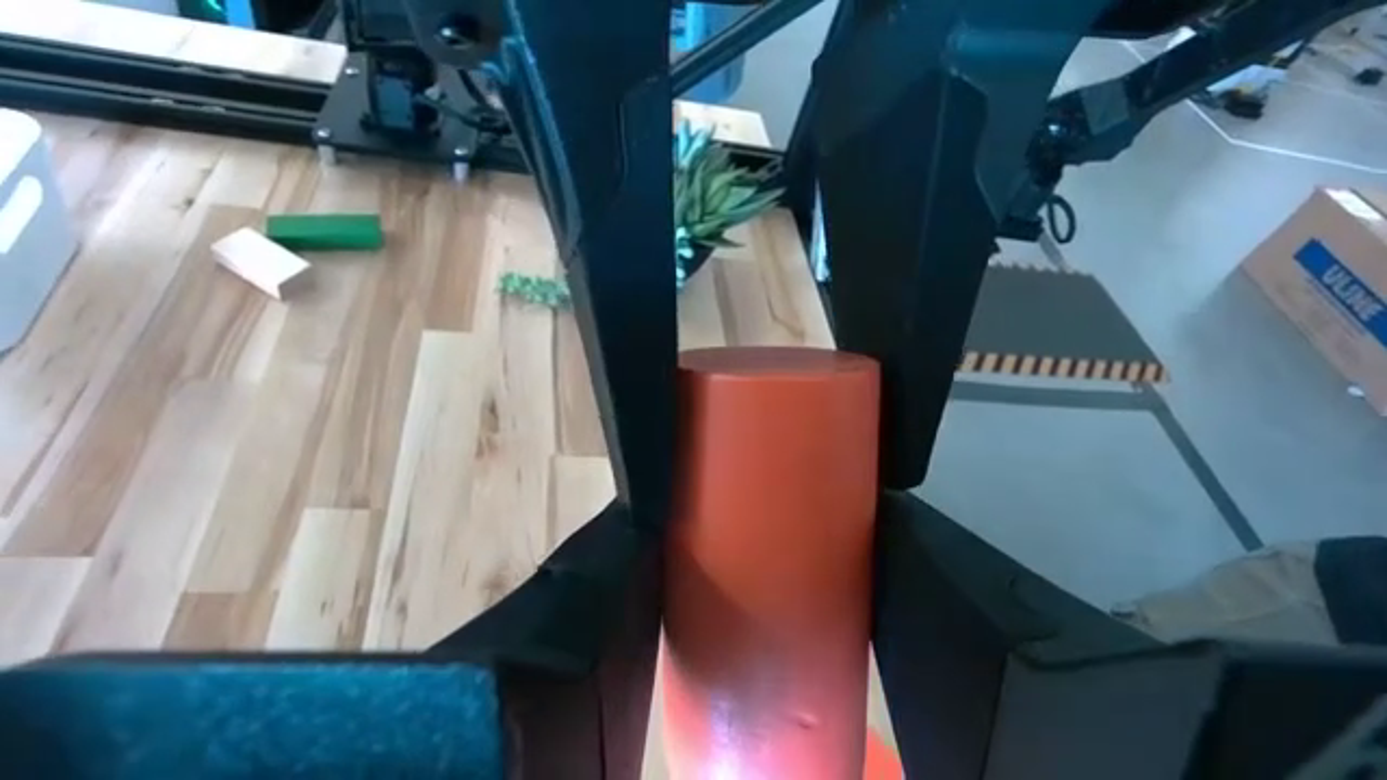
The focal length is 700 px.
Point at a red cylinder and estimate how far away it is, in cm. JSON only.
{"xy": [768, 553], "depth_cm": 8.4}
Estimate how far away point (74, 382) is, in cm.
40.5
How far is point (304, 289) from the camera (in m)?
0.489
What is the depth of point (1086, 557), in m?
1.568
